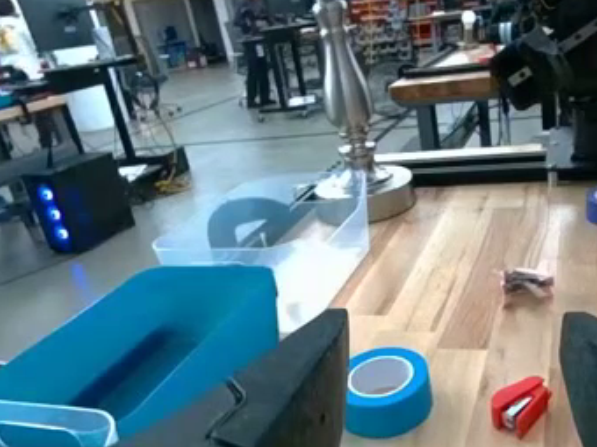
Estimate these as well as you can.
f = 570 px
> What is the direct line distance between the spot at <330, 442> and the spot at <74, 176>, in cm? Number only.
383.5
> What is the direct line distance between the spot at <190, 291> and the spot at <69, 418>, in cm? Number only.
19.8
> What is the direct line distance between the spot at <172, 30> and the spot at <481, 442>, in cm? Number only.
566.8
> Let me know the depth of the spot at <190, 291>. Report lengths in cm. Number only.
49.6
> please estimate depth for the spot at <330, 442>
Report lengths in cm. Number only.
9.0
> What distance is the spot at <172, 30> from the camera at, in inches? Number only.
217.7
